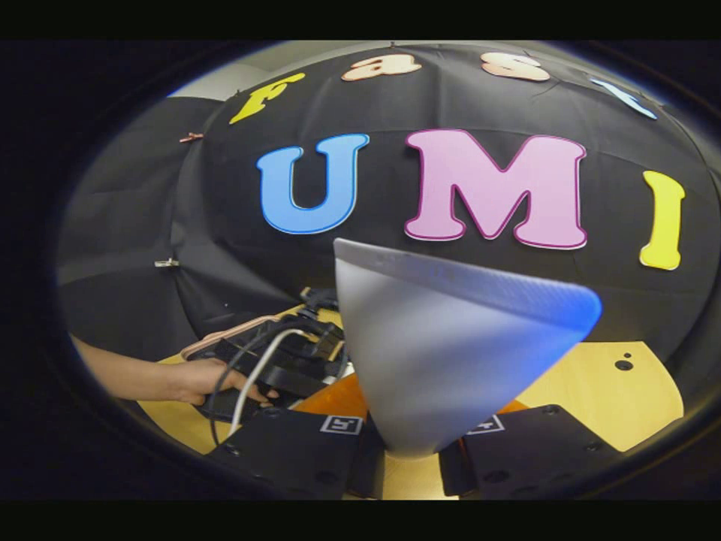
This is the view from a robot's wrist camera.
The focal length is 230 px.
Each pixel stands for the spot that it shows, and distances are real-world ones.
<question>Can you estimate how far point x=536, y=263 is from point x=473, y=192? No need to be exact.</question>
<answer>Around 0.22 meters, point to point.</answer>
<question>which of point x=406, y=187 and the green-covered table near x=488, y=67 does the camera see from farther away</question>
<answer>This photo doesn't show any green-covered table.</answer>
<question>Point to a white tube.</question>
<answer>x=445, y=352</answer>
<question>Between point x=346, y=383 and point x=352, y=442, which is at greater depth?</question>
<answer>Point x=346, y=383 is farther.</answer>
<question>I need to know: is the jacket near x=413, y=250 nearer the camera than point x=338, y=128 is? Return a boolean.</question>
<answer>I can't tell, because I don't see any jacket.</answer>
